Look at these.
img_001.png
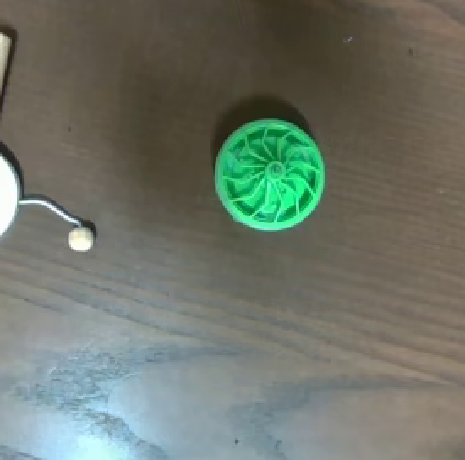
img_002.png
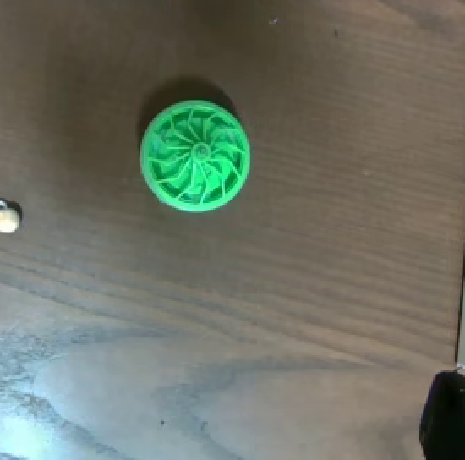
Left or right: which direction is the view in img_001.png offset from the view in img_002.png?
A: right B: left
B
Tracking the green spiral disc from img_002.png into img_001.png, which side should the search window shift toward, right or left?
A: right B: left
A
